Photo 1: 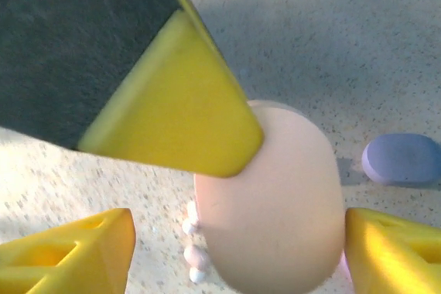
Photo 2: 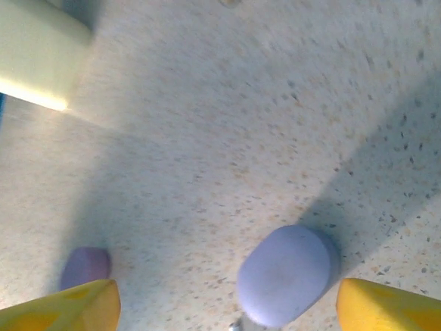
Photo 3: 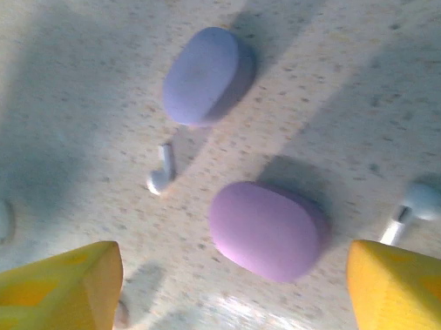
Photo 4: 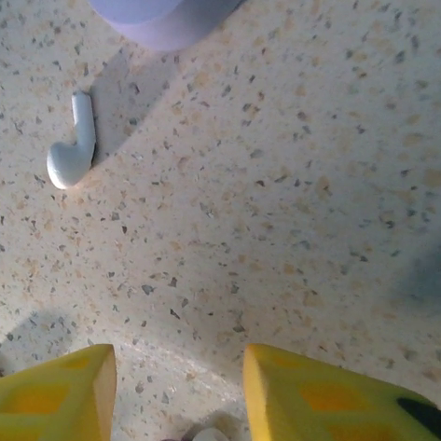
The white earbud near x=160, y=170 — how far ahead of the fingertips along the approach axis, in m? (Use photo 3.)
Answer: roughly 0.121 m
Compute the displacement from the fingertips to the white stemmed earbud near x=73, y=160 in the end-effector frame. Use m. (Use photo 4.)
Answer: 0.035 m left, 0.039 m up and 0.048 m forward
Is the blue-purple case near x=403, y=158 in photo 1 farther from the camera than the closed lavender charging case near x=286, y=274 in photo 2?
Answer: yep
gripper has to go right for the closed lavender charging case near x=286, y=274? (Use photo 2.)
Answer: yep
